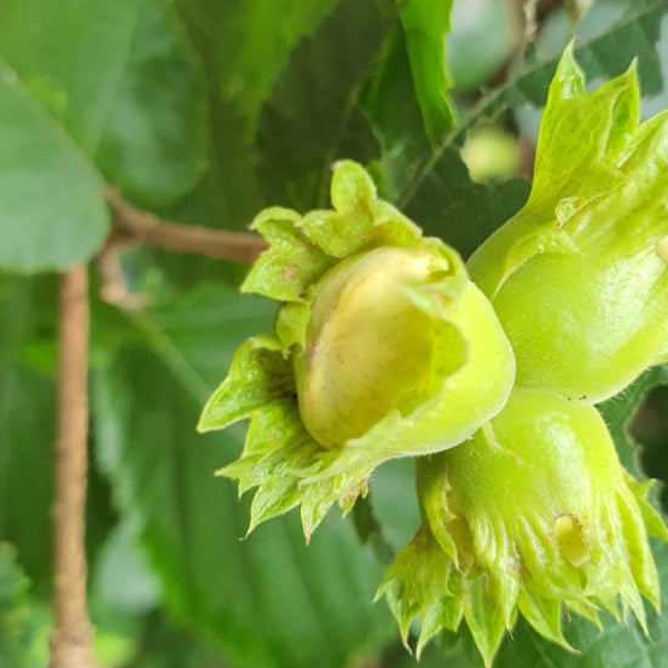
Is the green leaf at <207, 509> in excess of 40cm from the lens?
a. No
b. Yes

a

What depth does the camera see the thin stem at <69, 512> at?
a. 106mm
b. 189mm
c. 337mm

b

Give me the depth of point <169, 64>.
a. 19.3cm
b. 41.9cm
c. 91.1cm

a

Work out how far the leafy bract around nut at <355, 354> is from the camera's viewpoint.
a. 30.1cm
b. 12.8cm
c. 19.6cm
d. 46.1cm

b

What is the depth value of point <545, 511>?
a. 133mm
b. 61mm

a

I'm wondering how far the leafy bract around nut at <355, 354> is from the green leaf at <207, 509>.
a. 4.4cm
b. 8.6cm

b

